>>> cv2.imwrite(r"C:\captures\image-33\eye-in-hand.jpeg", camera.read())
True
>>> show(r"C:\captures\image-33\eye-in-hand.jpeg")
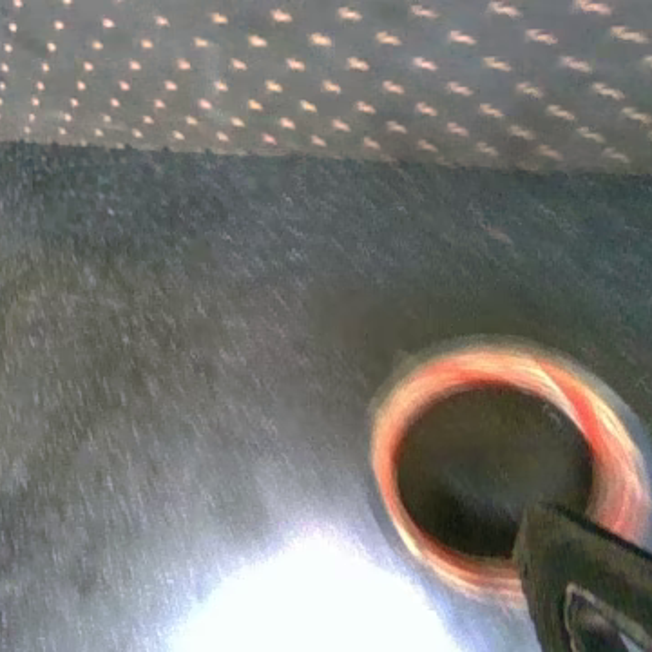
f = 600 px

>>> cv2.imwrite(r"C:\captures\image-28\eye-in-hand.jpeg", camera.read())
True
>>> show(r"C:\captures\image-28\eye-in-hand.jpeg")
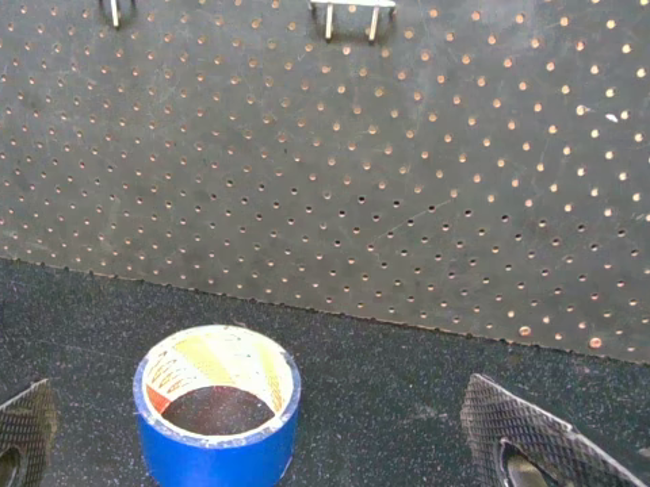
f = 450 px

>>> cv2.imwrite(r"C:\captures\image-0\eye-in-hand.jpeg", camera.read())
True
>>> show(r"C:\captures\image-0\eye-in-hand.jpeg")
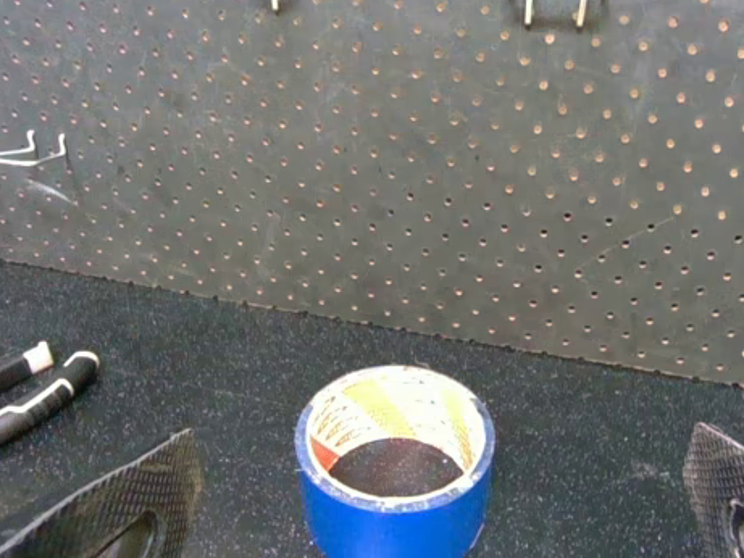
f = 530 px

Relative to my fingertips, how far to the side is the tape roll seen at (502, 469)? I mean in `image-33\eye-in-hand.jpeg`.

4.0in to the right

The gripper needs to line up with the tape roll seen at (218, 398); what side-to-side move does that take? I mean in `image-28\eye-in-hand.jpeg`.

1.2in to the left

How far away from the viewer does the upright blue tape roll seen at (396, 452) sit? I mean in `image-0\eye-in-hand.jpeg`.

about 11.6in

